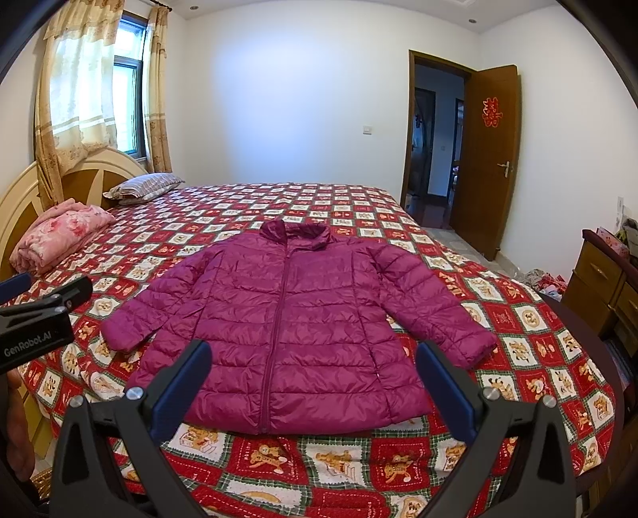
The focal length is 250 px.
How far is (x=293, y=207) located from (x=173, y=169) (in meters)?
1.904

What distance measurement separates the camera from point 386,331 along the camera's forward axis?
39.8 centimetres

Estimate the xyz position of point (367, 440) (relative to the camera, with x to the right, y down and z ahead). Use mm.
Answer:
(74, 222, 259)

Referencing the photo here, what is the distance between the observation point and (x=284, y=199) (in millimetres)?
1196

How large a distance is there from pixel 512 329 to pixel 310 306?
44.1cm

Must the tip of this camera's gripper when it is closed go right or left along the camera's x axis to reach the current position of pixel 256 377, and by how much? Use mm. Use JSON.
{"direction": "left", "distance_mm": 78}

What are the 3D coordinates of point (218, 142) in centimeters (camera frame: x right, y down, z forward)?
(-98.7, -138.1, 220.4)

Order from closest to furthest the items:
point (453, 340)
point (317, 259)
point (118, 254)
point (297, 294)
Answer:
1. point (453, 340)
2. point (297, 294)
3. point (317, 259)
4. point (118, 254)

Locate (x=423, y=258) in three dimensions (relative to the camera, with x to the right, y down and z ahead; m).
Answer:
(0.331, -0.038, 0.667)

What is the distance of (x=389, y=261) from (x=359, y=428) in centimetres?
39.4

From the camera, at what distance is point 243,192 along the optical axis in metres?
1.402

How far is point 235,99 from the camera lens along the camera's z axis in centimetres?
197.4

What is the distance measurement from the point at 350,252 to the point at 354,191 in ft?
3.078

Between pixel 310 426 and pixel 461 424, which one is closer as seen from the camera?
pixel 461 424

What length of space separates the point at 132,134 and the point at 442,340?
2600 mm

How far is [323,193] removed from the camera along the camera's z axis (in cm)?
135.6

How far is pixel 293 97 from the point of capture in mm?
1993

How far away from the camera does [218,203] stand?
1.152 metres

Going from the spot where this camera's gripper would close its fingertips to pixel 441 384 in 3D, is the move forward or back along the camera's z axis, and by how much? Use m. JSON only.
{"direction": "back", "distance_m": 0.042}

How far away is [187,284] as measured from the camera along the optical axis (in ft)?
1.635

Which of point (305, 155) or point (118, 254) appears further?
point (305, 155)

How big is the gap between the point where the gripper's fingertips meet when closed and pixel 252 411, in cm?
21.3

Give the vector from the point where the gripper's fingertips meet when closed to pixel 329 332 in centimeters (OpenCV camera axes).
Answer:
(2.9, 6.3, 26.3)

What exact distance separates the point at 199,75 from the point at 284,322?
2.836 m

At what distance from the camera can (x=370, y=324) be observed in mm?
410

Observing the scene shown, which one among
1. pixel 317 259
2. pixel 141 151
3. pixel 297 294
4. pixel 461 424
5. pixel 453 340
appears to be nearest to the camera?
pixel 461 424

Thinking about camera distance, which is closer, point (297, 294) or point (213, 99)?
point (297, 294)
